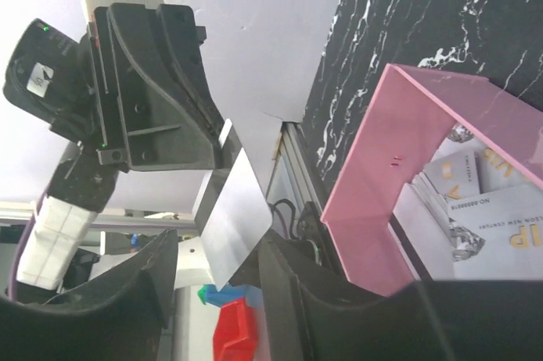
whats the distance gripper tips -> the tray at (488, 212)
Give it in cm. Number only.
18.6

